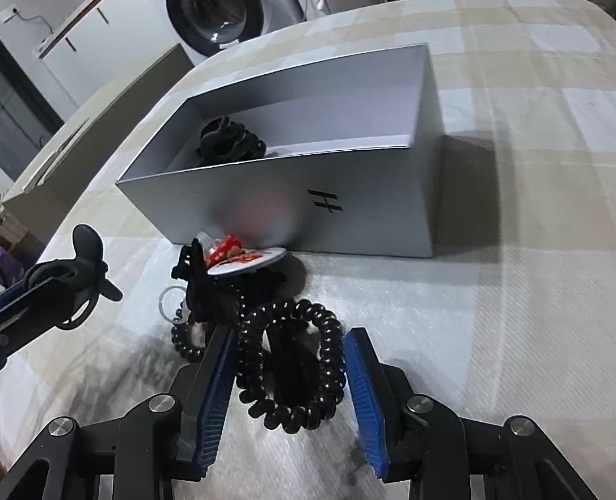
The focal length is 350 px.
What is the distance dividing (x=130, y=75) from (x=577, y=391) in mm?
831

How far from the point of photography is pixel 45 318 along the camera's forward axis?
0.113 m

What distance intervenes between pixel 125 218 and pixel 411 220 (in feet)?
0.868

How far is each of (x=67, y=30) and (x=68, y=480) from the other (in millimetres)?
2294

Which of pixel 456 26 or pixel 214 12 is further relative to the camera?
pixel 214 12

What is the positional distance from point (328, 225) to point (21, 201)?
2.112 ft

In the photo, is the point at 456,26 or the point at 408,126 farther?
the point at 456,26

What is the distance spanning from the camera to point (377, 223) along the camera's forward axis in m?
0.146

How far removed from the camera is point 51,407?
0.605 ft

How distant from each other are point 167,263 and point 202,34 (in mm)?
1429

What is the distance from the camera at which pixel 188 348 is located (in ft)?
0.531

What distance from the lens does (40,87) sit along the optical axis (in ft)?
5.227

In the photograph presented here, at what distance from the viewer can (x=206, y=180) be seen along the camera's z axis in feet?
0.525

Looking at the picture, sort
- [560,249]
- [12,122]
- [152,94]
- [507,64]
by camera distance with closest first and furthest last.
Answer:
1. [560,249]
2. [507,64]
3. [152,94]
4. [12,122]

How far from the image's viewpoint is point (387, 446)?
0.068 metres

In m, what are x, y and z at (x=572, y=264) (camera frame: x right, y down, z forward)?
(0.117, 0.007, 0.122)

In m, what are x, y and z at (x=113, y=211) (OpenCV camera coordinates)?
(-0.199, -0.039, 0.317)

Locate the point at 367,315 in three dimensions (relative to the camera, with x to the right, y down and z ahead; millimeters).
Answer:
(26, 29, 150)

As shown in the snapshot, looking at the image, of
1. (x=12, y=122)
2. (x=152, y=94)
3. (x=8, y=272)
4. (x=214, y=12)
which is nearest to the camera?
(x=152, y=94)

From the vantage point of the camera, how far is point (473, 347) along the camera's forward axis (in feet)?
0.403

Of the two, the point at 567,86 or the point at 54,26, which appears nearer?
the point at 567,86

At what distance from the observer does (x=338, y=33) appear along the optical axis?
388 millimetres

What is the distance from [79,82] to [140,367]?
2339 millimetres
